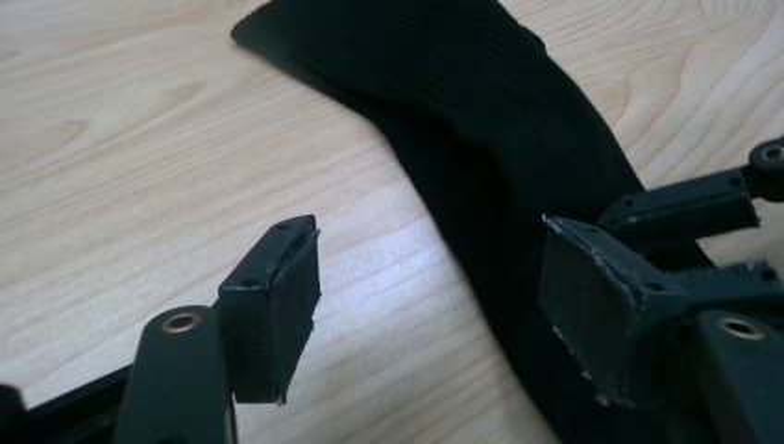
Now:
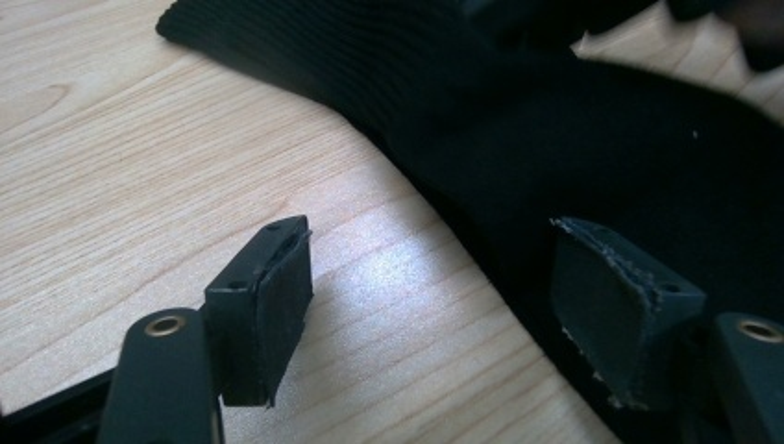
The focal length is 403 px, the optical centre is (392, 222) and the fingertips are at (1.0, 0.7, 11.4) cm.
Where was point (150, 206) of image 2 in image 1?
[162, 236]
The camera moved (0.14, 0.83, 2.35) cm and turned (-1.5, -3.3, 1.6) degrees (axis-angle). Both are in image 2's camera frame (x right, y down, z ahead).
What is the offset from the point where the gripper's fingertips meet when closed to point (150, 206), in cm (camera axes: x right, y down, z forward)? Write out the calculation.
In image 1: (162, 236)
Lens distortion: small
Without the rotation = (162, 236) rotated by (1.5, 3.3, -1.6) degrees = (192, 231)
Disparity in x = 192 − 150 = 42 px
Pixels from centre = 192 − 392 = -200 px
Depth = (focal length × move right − pixels from centre × move ahead) ÷ disparity = (403 × 0.14 − (-200) × 2.35) ÷ 42 = (56.42 − (-470)) ÷ 42 = 526.42 ÷ 42 = 12.5 cm
Right of the camera = (x − centre x) × depth ÷ focal length = (150 − 392) × 12.5 ÷ 403 = -7.5 cm
Down from the camera = (y − centre y) × depth ÷ focal length = (206 − 222) × 12.5 ÷ 403 = -0.5 cm
Offset = (right, down, depth) − fingertips = (-7.5, -0.5, 12.5) − (1.0, 0.7, 11.4) = (-8.5, -1.2, 1.1) cm
Between the fingers? no
